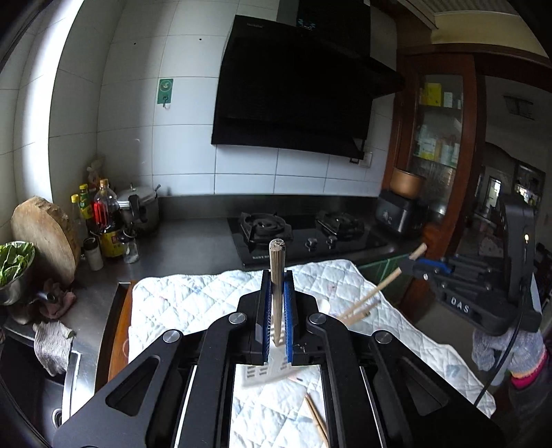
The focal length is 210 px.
Q1. Which has the lower depth value, the chopstick at <277, 265> or point <102, 212>?
A1. The chopstick at <277, 265>

Q2. Quick one: depth of point <124, 292>, in cm?
A2. About 51.9 centimetres

Q3. Does the camera see point <397, 254> from a shorter distance than point <285, 400>?
A3. No

Q4. If I drew a straight line from the chopstick at <277, 265> to point <124, 292>, how long would it be, in cm?
A4. About 66.9 centimetres

Q5. depth of point <411, 192>
I need it in cm.
A5. About 100.9 centimetres

